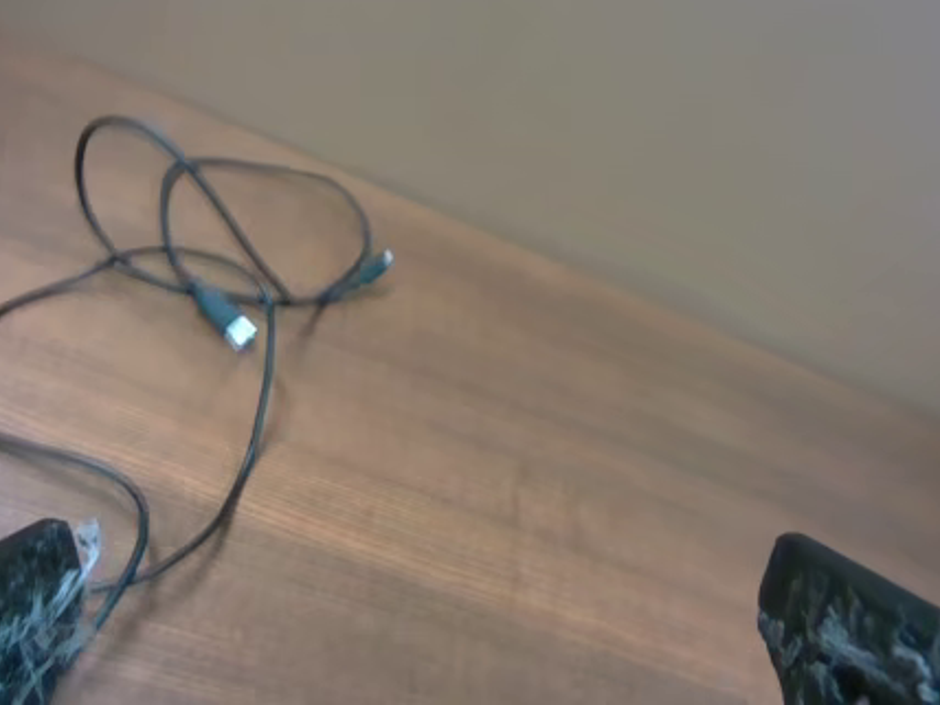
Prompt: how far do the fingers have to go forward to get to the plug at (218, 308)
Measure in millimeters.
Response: Roughly 284 millimeters ahead of the tips.

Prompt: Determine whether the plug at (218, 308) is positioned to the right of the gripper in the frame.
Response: No

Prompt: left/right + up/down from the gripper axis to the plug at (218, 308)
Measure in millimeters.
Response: Move the gripper 118 millimeters left and 100 millimeters down.

